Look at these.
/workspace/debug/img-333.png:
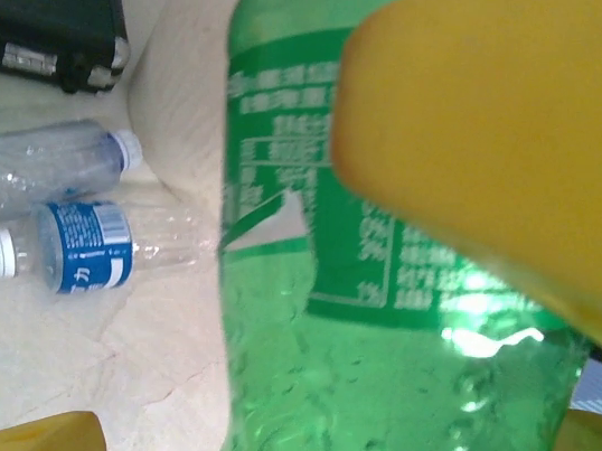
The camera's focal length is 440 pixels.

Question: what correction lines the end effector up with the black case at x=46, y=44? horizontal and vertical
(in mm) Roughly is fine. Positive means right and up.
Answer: -194, 80

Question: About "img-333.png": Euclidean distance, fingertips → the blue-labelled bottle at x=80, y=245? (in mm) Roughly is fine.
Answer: 249

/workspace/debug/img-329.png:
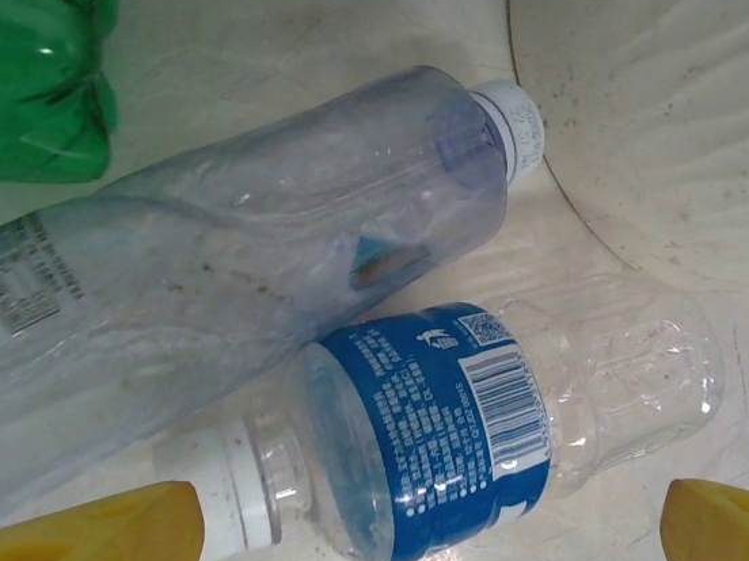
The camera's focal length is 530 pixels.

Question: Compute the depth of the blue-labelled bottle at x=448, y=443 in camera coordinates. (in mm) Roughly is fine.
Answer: 118

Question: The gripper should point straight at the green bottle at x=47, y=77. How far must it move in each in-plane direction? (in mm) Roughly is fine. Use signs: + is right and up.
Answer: -72, 68

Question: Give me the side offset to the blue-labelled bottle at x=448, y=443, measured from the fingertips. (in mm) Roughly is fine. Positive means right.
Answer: 4

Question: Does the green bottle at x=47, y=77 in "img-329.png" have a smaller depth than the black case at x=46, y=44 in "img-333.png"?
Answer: Yes.

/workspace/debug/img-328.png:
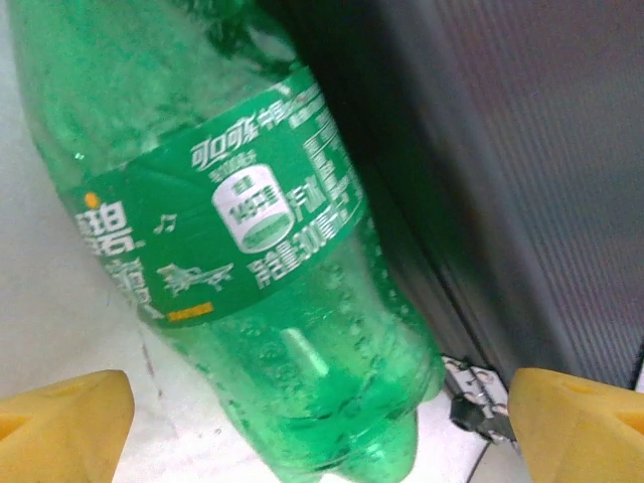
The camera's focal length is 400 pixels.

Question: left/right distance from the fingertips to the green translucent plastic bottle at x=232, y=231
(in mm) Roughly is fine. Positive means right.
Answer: -14

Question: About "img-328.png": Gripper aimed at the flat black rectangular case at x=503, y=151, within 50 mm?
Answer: No.

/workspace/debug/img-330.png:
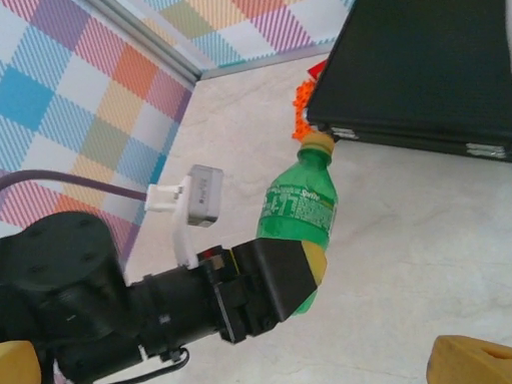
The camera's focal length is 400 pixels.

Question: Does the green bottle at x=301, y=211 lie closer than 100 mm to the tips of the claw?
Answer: No.

